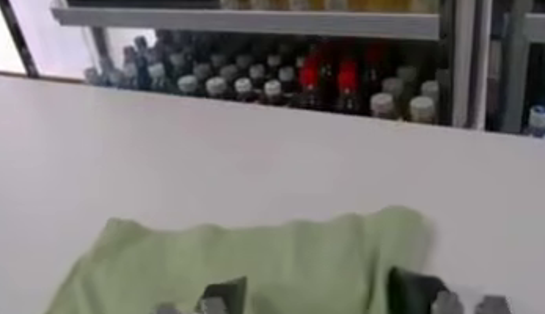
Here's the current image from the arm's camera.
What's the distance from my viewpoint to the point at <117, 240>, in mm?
284

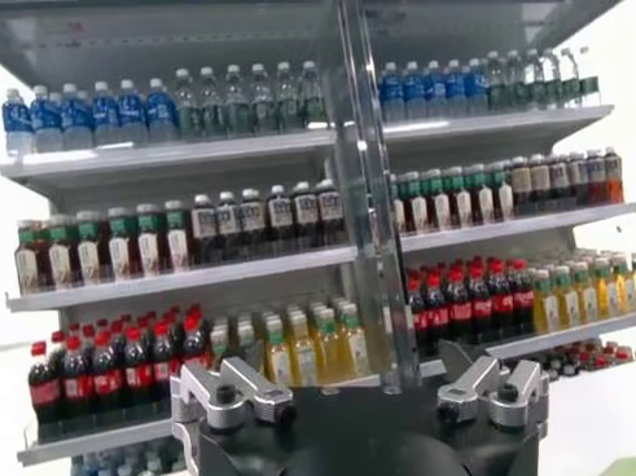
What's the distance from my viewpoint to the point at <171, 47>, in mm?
1267

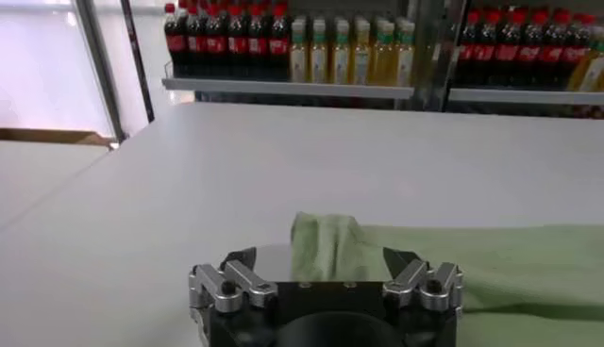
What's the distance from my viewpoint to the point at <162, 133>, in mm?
523

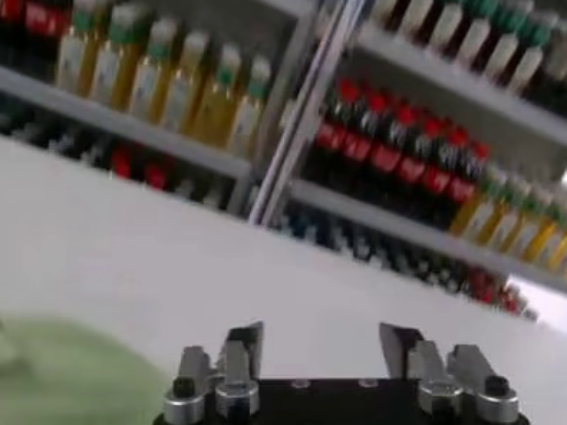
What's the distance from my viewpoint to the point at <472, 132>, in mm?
1417

